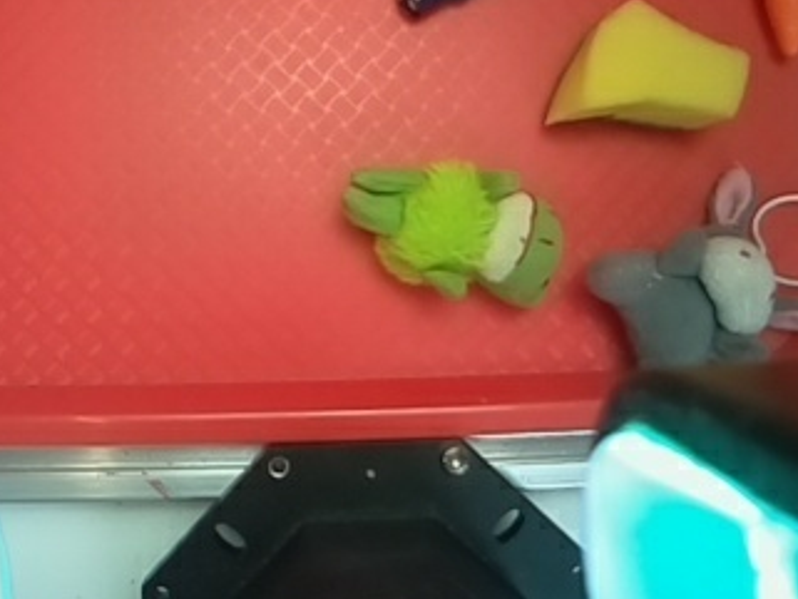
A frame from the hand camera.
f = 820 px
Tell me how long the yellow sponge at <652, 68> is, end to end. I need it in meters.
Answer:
Approx. 0.064 meters.
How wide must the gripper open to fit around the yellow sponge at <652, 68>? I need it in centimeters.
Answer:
Approx. 4.2 centimeters.
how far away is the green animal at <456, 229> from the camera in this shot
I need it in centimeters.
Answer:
Approx. 27.1 centimeters.
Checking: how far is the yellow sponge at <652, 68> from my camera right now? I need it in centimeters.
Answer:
Approx. 28.1 centimeters.
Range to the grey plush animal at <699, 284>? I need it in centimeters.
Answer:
Approx. 27.3 centimeters.
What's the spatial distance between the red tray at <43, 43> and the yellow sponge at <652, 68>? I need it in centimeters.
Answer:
Approx. 21.7 centimeters.
